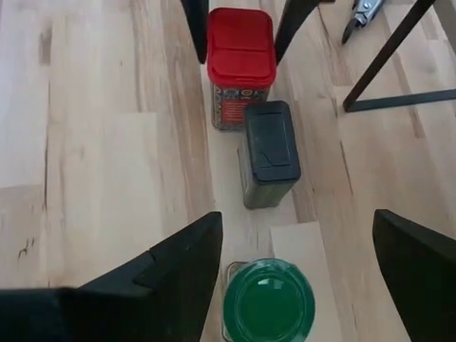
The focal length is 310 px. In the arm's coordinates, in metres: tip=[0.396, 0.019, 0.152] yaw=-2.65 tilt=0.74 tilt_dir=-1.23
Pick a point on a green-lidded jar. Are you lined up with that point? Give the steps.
Green-lidded jar: at (268, 305)
Spot straight below the gripper: (256, 263)
Gap right in the image ≈ -0.004 m
Gap up in the image ≈ -0.029 m
Image right, in the arm's axes = (cos(yaw), sin(yaw)) = (cos(-2.65), sin(-2.65)) = (-0.882, -0.472)
Image up, in the arm's axes = (-sin(yaw), cos(yaw)) = (0.472, -0.882)
Move = gap right × image right + gap up × image up = -0.004 × (-0.882, -0.472) + (-0.029) × (0.472, -0.882) = (-0.010, 0.027) m
Goal = tip + move = (0.396, 0.019) + (-0.010, 0.027) = (0.386, 0.046) m
Distance to move = √((-0.010)² + 0.027²) = 0.029 m
Lined up (within 0.02 m)? 0.029 ≥ 0.02, so no
